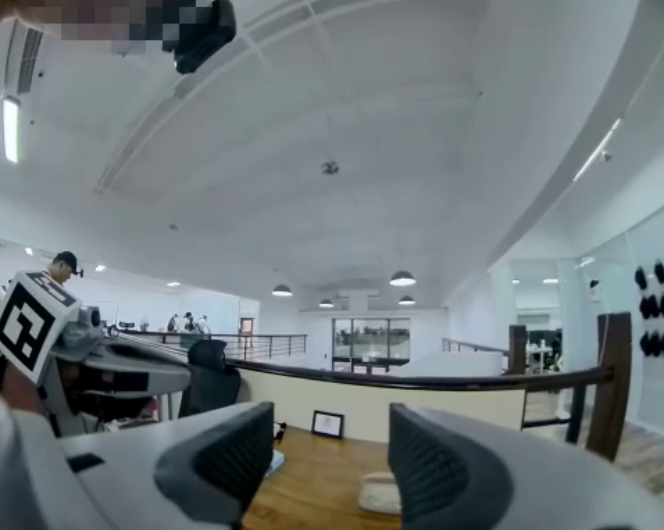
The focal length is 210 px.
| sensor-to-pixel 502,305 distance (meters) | 2.72 |
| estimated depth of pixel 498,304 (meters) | 2.76 |
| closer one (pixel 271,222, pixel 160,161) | pixel 160,161 |
